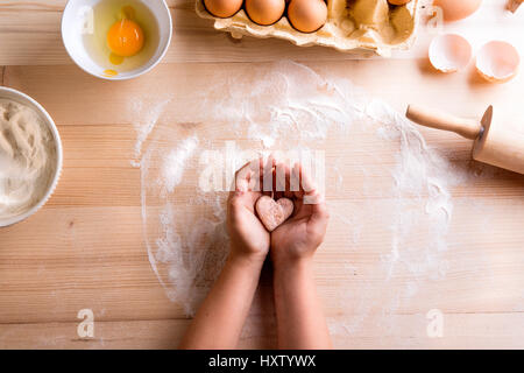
I need to know: is the egg yolk in bowl @ (125, 39) over 10 inches from the camera? Return a boolean.
True
Would you say the cracked eggshell @ (450, 53) sits under 40 inches away from the camera? Return a boolean.
True
Depth of the heart shaped dough from the viewer? Round it.
24 inches
Compute the norm of the vector from the egg yolk in bowl @ (125, 39) to the cracked eggshell @ (450, 53). Round it.
14 inches
